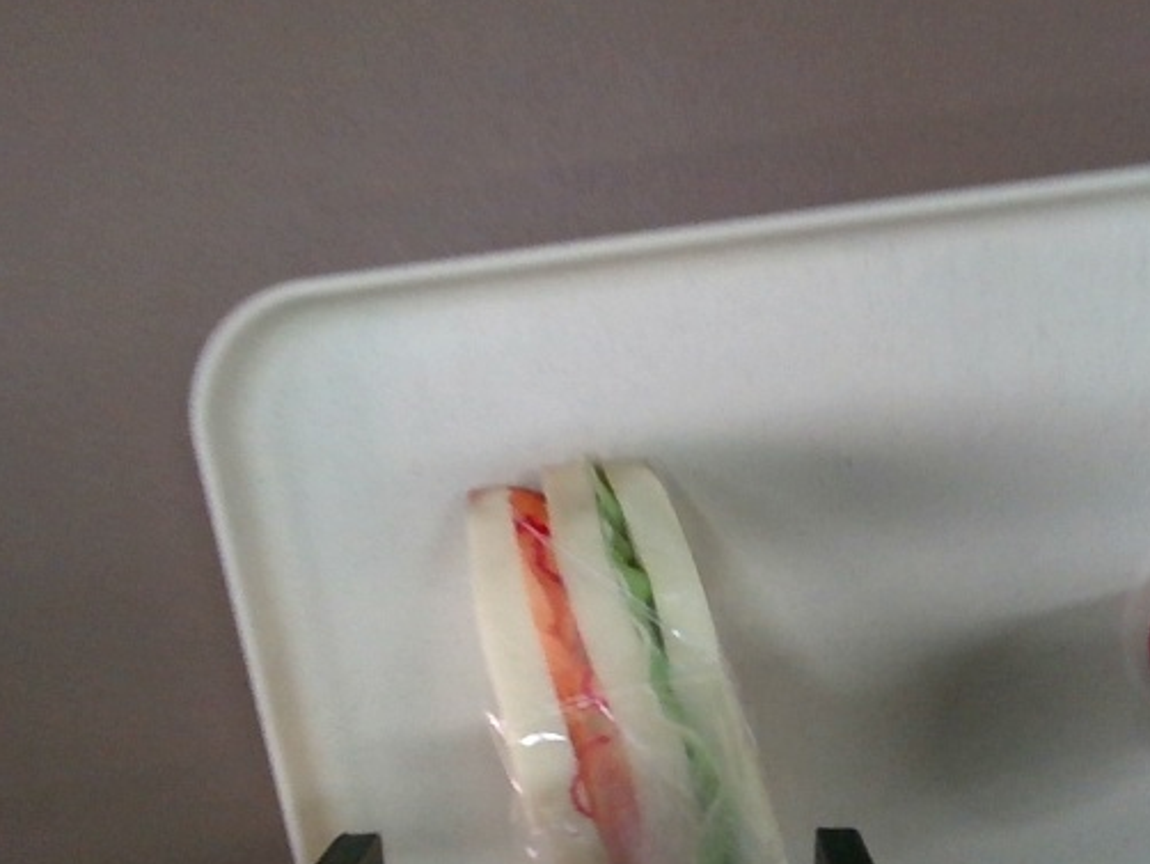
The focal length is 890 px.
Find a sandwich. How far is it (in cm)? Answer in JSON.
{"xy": [631, 750], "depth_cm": 17.0}
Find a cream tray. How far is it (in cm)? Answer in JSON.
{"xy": [949, 381], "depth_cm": 21.7}
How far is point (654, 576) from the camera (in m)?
0.187
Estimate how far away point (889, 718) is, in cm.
23.5
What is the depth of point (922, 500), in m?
0.223
